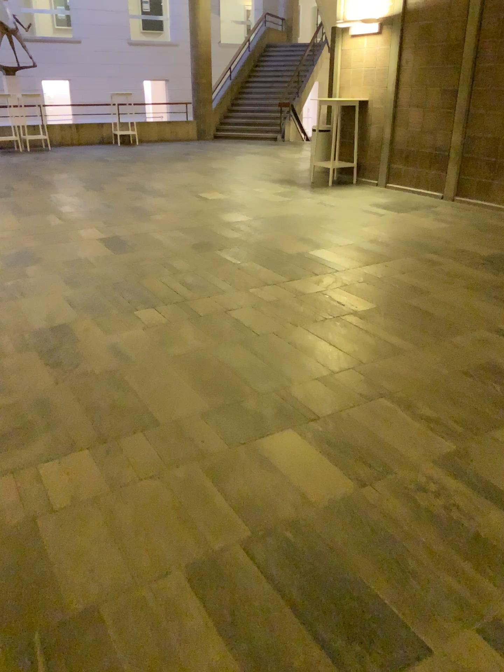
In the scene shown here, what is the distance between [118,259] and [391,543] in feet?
11.5

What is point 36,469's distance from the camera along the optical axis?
7.04 ft

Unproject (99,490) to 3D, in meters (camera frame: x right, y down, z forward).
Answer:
(-0.55, 0.59, 2.03)

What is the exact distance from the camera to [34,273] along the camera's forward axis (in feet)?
14.3

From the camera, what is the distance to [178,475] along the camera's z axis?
6.93 feet

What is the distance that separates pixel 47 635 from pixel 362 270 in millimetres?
3547

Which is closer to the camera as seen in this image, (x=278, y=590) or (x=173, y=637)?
(x=173, y=637)

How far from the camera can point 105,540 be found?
5.92 feet

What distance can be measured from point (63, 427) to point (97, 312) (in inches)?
52.5

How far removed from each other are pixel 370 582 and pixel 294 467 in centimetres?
58

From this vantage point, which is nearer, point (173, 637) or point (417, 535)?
point (173, 637)

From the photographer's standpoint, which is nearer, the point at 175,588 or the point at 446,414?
the point at 175,588

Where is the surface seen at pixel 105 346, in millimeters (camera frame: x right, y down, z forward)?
(-820, 100, 3133)

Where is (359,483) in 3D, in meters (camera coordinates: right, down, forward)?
(0.40, 0.57, 2.07)

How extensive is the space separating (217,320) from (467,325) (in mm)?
1541

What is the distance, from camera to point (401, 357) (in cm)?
303

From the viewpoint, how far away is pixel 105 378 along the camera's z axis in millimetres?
2799

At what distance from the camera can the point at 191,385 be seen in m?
2.74

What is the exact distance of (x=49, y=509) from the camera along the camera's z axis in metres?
1.94

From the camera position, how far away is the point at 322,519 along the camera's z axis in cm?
189

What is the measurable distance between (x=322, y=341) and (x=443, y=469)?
1.21 m

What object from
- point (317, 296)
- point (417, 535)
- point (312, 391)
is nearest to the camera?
point (417, 535)

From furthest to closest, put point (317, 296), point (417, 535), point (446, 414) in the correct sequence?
point (317, 296), point (446, 414), point (417, 535)
